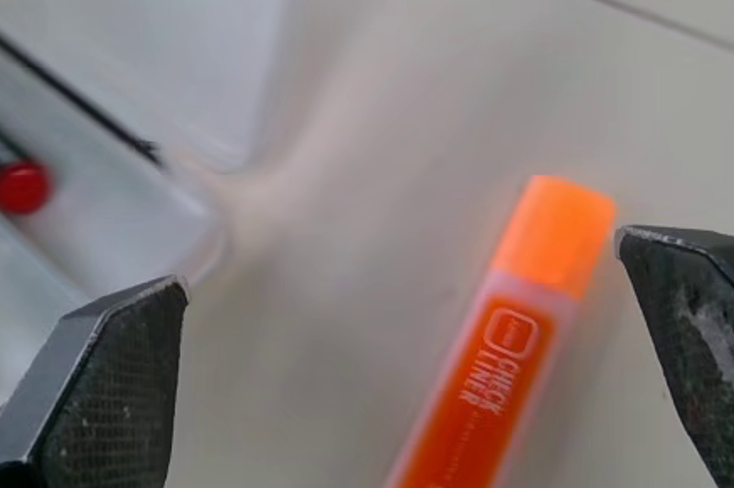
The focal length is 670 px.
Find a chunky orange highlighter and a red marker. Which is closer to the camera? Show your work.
Chunky orange highlighter: at (445, 478), depth ~ 15.5 cm
Red marker: at (15, 184), depth ~ 19.4 cm
Compare the depths: 15.5 < 19.4
Closer: chunky orange highlighter
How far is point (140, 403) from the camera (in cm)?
8.4
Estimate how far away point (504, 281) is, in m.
0.179
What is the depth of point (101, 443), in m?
0.072
